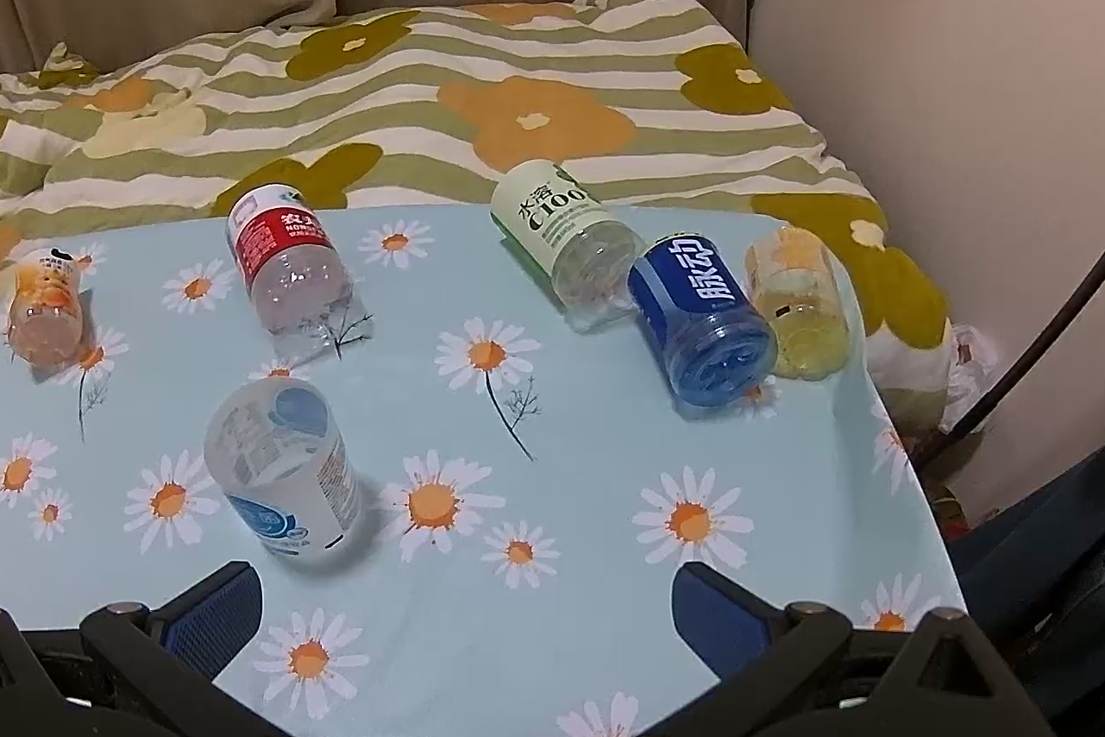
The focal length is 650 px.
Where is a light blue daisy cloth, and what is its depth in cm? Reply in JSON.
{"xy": [540, 490], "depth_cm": 32.7}
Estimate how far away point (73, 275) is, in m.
0.420
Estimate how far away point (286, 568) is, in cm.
30.8
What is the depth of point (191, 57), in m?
1.133
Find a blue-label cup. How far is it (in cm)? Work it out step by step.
Pixel: (272, 448)
Opposite edges: (243, 387), (325, 550)
Apparent size = √((325 − 243)² + (550 − 387)²) = 182 px
Real size ≈ 8.6 cm
Depth = focal length × real size / apparent size = 650 × 8.6 / 182 = 30.7 cm
